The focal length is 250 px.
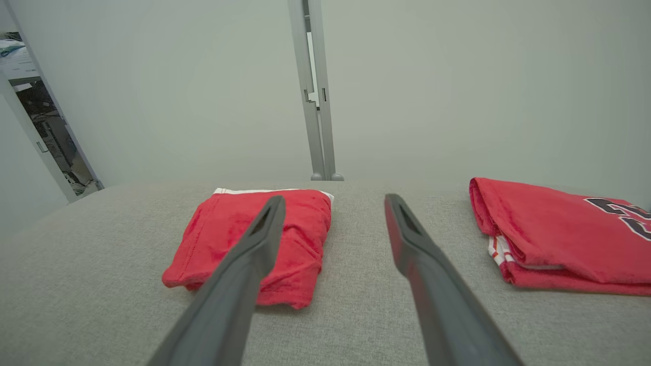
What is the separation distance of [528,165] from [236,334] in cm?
85.2

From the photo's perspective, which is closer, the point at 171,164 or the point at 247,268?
the point at 247,268

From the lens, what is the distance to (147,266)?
1.022 ft

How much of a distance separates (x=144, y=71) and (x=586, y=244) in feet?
3.615

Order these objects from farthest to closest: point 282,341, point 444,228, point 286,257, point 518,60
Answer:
1. point 518,60
2. point 444,228
3. point 286,257
4. point 282,341

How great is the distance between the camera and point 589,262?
8.89 inches

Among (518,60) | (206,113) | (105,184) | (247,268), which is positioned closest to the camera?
(247,268)

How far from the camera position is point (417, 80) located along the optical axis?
0.639 metres

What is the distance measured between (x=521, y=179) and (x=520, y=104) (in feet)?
0.709

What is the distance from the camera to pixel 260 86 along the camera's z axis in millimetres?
740

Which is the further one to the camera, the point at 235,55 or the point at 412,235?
the point at 235,55

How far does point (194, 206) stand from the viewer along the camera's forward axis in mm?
437

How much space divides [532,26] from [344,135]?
0.506 metres

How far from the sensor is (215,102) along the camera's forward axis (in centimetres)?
79.5

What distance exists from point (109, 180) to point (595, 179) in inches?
68.59

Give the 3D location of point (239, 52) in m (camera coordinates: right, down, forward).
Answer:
(-0.241, -0.371, 0.706)

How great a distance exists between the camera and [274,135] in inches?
31.74

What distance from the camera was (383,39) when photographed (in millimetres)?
613

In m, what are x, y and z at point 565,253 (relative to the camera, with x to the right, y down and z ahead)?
(0.226, 0.067, 0.226)

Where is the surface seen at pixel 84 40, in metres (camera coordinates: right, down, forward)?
(-0.799, -0.476, 0.785)

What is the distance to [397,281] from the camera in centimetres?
25.2

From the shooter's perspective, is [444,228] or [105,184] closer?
[444,228]

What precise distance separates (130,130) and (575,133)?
140.8cm
